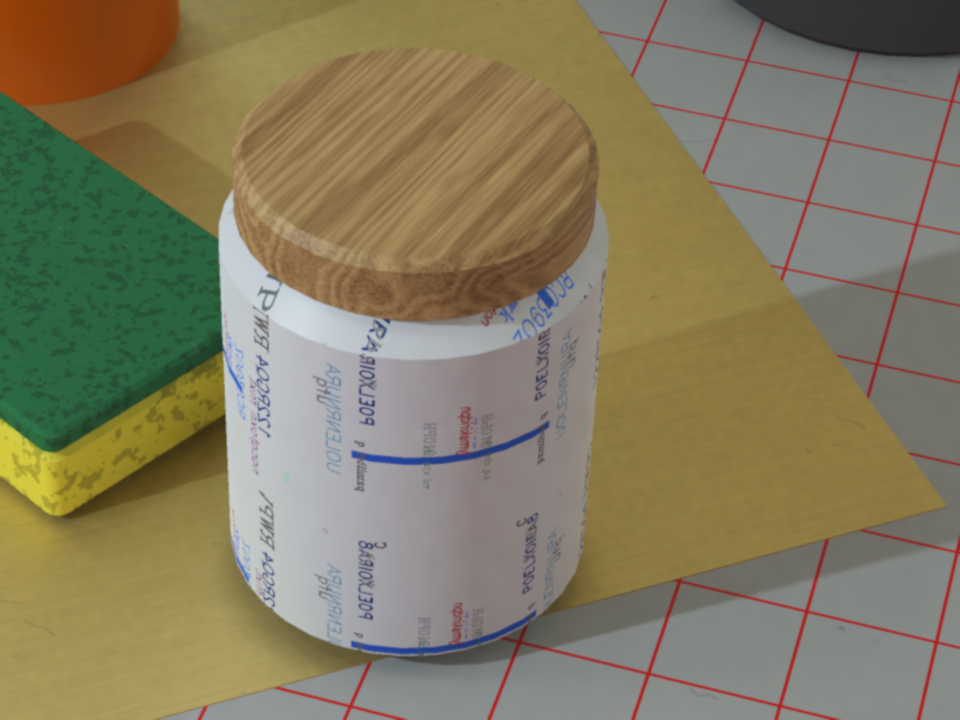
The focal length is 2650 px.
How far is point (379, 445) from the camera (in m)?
0.498
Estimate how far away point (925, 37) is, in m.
0.703
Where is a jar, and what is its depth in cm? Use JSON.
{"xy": [411, 348], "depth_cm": 48.3}
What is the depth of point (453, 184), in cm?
49.0
